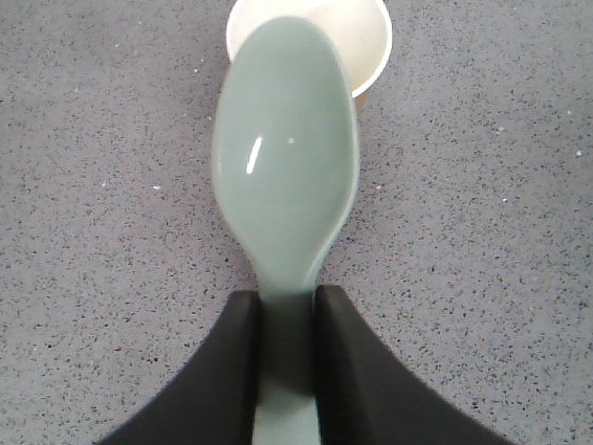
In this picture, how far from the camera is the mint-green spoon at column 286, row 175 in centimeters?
14.3 centimetres

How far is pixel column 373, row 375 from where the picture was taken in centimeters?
8.3 centimetres

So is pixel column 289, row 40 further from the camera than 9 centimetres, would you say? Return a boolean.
true

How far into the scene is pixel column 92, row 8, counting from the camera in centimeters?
43.1 centimetres

